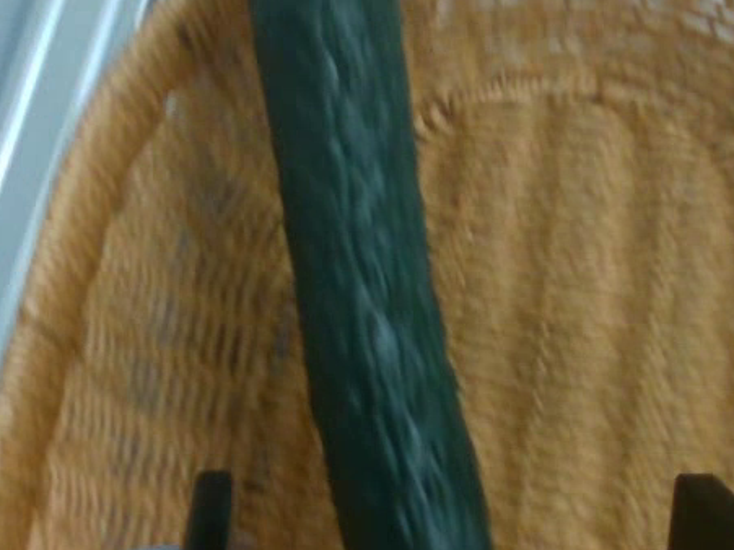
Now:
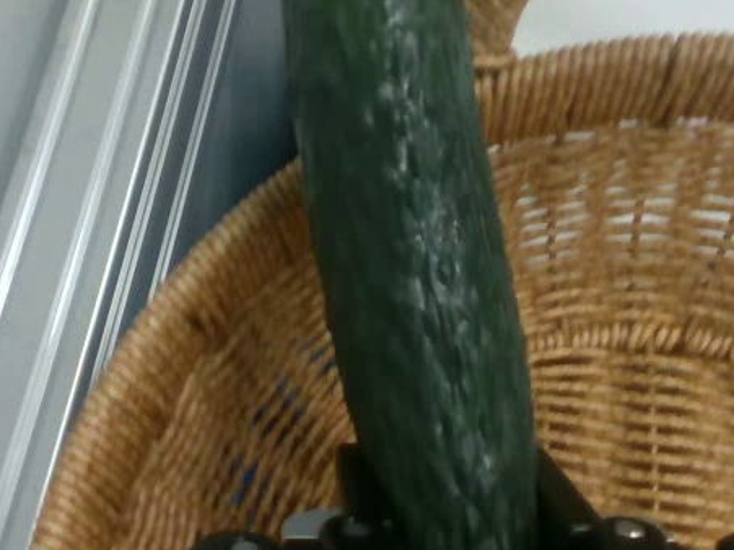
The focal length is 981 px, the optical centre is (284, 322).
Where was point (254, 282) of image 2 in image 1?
[236, 6]
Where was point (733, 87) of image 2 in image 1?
out of view
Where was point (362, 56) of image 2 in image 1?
out of view
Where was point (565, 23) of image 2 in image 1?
out of view
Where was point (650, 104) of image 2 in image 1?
out of view
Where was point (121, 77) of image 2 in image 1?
out of view
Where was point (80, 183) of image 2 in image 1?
out of view
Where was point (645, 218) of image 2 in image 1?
out of view
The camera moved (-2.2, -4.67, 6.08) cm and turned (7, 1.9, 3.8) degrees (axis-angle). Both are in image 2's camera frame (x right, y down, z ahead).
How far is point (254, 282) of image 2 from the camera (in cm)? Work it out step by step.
In image 1: (236, 6)
Lens distortion: small
Without the rotation = (236, 6) rotated by (-7, -1.9, -3.8) degrees = (189, 138)
Parallax in y = 138 - 282 = -144 px
Pixels from centre = 138 - 322 = -184 px
Depth = (focal length * move down - pixels from centre * move ahead) / parallax = (981 * (-4.67) - (-184) * 6.08) / (-144) = (-4581.27 - (-1118.72)) / (-144) = -3462.55 / (-144) = 24.0 cm
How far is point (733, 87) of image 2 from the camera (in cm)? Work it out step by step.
In image 1: out of view, so can't triangulate
Estimated depth: about 22.8 cm
